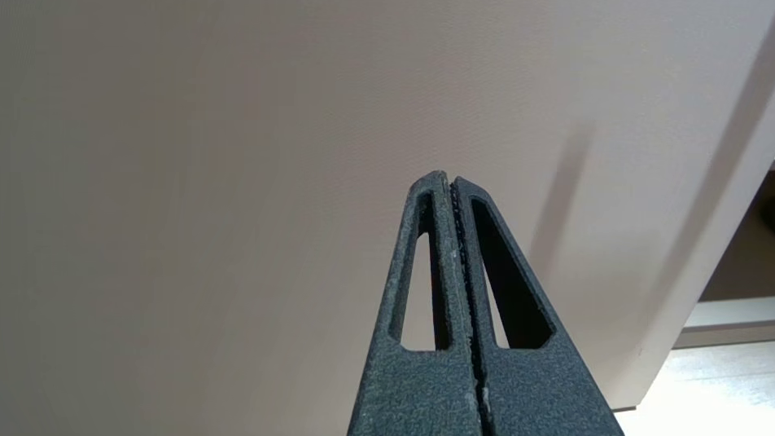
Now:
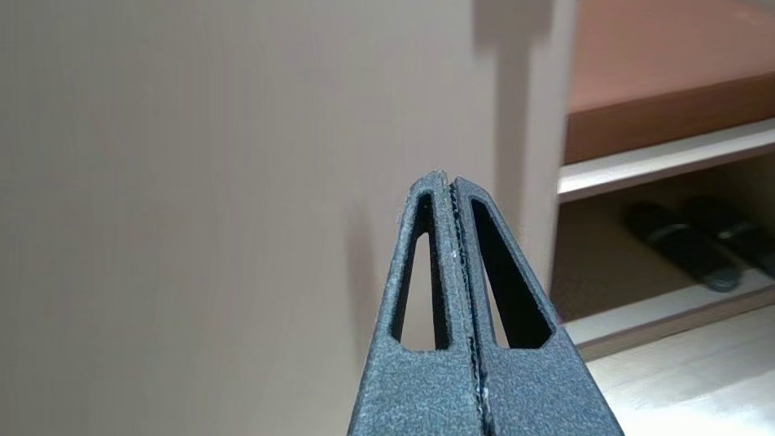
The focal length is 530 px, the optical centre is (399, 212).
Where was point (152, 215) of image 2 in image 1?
[392, 95]
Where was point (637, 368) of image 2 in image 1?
[759, 363]
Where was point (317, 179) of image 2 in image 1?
[558, 89]
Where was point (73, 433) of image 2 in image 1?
[243, 306]
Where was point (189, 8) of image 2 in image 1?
out of view
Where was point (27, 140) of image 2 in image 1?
out of view
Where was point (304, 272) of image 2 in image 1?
[507, 187]
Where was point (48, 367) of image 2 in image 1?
[244, 235]
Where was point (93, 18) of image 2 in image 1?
out of view
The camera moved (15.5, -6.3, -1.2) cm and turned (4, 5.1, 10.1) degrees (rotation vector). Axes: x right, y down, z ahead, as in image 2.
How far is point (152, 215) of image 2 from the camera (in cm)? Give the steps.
In image 1: (392, 95)
Lens distortion: small
Without the rotation = (392, 95) rotated by (-4, -5.1, -10.1) degrees = (328, 140)
Parallax in x = 328 - 152 = 176 px
Pixels from centre = 328 - 399 = -71 px
Depth = (focal length × move right - pixels from centre × move ahead) / parallax = (530 × 15.5 - (-71) × (-1.2)) / 176 = (8215 - 85.2) / 176 = 8129.8 / 176 = 46.2 cm
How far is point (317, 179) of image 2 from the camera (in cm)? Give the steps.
In image 1: (558, 89)
Lens distortion: small
Without the rotation = (558, 89) rotated by (-4, -5.1, -10.1) degrees = (486, 108)
Parallax in x = 486 - 317 = 169 px
Pixels from centre = 486 - 399 = 87 px
Depth = (focal length × move right - pixels from centre × move ahead) / parallax = (530 × 15.5 - 87 × (-1.2)) / 169 = (8215 - (-104.4)) / 169 = 8319.4 / 169 = 49.2 cm
